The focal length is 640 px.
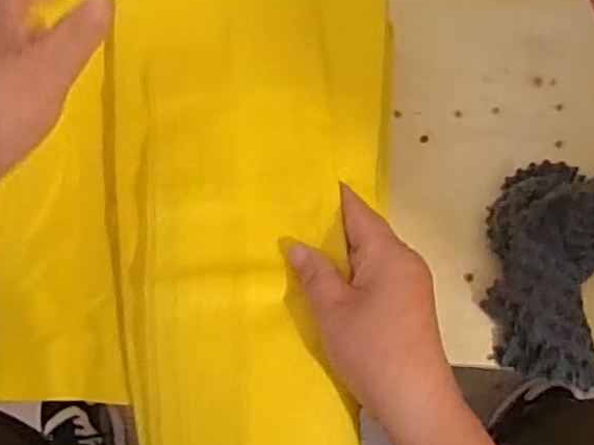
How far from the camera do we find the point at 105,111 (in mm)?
418

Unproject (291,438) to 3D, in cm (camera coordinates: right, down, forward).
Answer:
(-0.2, 11.1, 32.8)

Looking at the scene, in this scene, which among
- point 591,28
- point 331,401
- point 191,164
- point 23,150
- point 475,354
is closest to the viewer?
point 23,150

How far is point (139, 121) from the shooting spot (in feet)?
1.301

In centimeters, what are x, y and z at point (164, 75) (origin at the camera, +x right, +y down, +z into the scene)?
(-7.8, -8.8, 40.3)

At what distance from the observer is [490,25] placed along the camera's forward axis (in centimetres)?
49.0

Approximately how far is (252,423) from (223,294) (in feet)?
0.223

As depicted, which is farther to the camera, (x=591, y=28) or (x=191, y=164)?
(x=591, y=28)

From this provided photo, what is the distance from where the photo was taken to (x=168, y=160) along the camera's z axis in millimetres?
379

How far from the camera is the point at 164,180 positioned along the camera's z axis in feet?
1.228

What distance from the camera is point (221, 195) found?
36.8 cm

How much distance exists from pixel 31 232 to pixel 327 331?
19.4 cm

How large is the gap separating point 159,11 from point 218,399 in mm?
241

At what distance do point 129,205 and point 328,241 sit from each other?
0.118 meters

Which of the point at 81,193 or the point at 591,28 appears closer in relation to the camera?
the point at 81,193

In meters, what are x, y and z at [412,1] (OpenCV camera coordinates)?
(0.090, -0.170, 0.499)

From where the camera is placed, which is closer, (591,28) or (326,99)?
(326,99)

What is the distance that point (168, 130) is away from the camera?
15.27 inches

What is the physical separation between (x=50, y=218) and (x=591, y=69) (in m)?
0.387

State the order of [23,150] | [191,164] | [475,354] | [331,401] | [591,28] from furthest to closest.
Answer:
[591,28], [475,354], [191,164], [331,401], [23,150]

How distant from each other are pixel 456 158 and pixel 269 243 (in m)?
0.176

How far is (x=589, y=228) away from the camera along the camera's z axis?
40.9cm

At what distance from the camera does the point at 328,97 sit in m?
0.396
